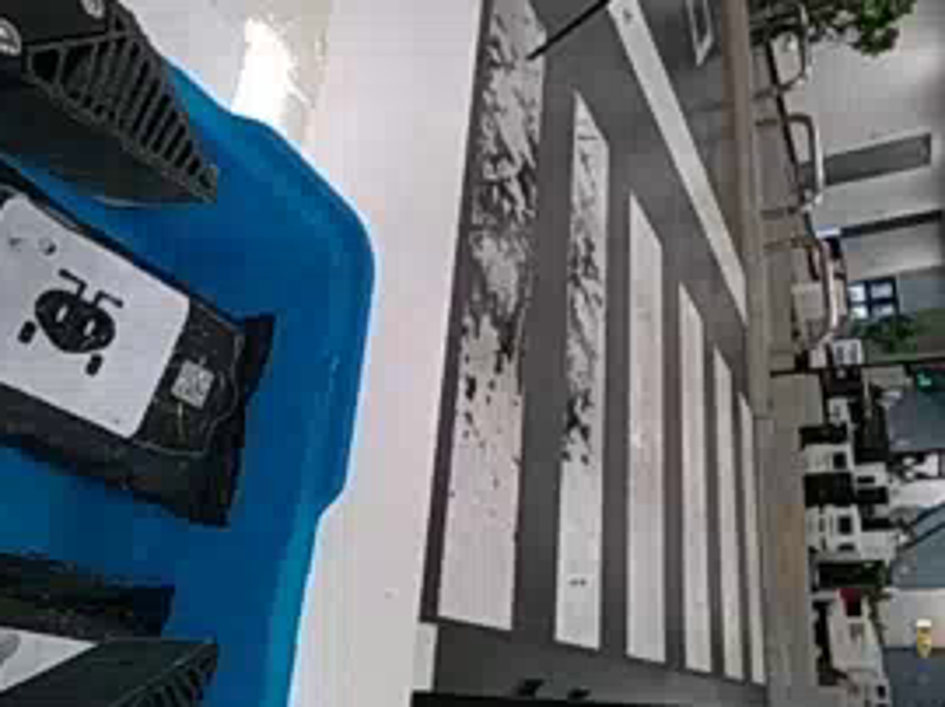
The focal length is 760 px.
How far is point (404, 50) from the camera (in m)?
0.514
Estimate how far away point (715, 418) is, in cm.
470.0
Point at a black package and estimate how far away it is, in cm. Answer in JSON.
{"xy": [36, 341], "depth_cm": 22.7}
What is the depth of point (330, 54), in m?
0.441
